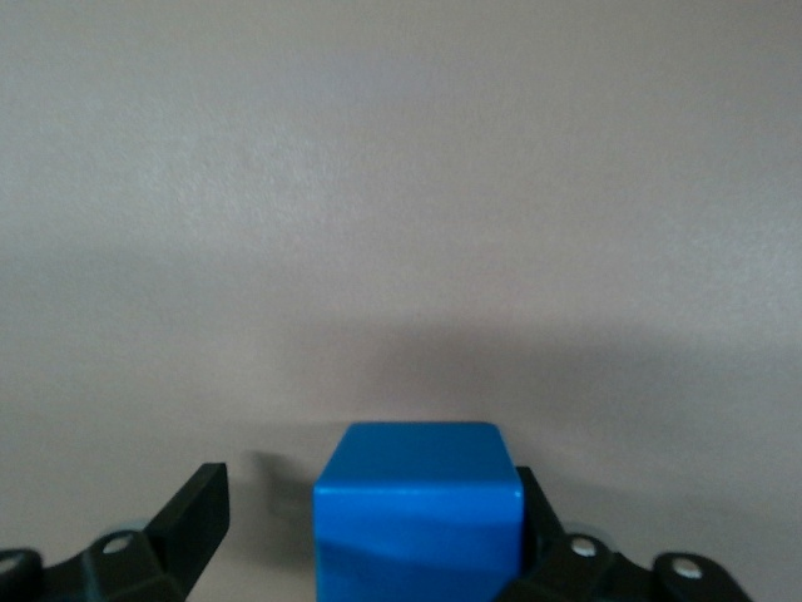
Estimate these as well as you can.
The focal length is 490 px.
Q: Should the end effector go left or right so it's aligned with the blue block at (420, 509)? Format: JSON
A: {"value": "right"}
